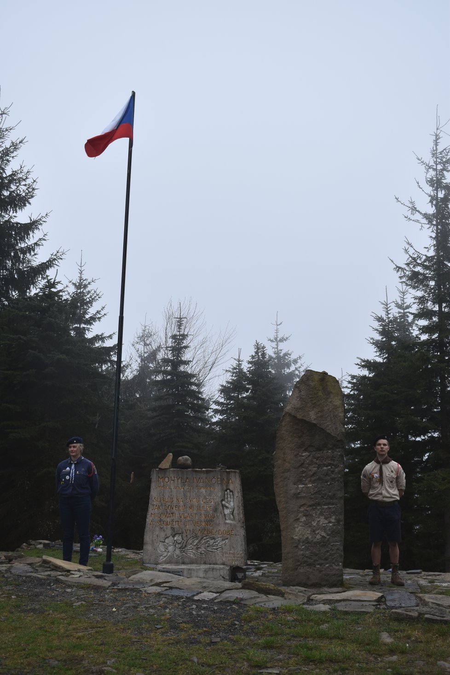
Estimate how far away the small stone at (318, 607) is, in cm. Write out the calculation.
Edges: (303, 607), (331, 607)
Physical size ≈ 29.9 cm
Size in pixels = 331 − 303 = 28 px
Focal length ≈ 580 px
Depth = focal length × physical size / size in pixels = 580 × 29.9 / 28 = 619.4 cm
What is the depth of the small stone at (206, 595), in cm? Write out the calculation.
Edges: (194, 595), (217, 597)
Physical size ≈ 26.2 cm
Size in pixels = √((217 − 194)² + (597 − 595)²) = 23 px
Depth = focal length × physical size / size in pixels = 580 × 26.2 / 23 = 660.7 cm
